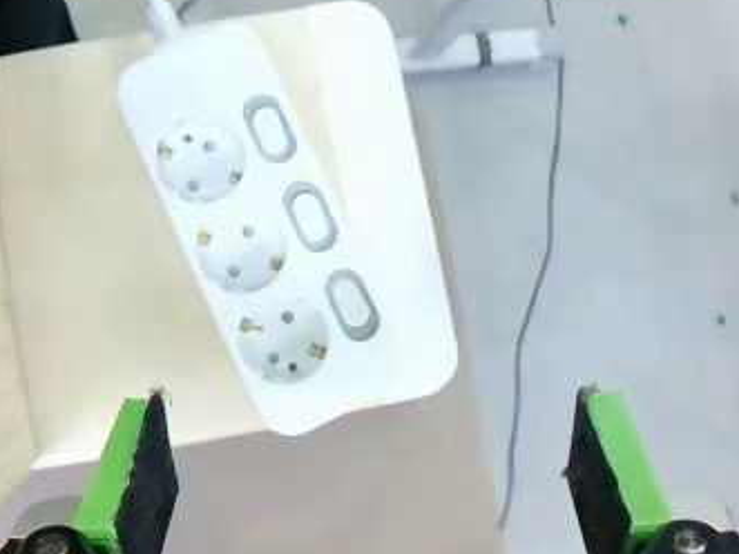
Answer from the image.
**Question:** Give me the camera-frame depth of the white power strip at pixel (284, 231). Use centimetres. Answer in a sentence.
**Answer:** The camera is separated from the white power strip at pixel (284, 231) by 33.6 cm.

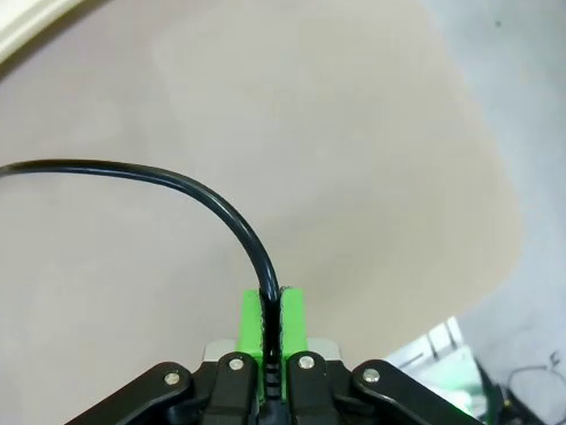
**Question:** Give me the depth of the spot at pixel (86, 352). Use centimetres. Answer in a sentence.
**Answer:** The camera is separated from the spot at pixel (86, 352) by 35.8 cm.

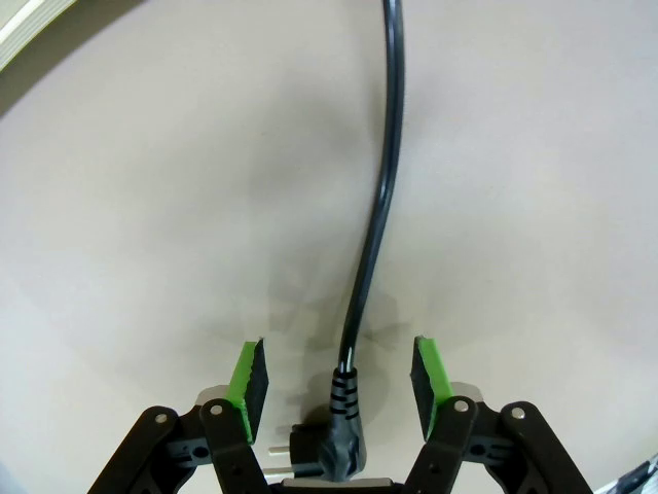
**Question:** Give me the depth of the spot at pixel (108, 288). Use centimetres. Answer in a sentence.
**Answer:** The camera is separated from the spot at pixel (108, 288) by 16.7 cm.

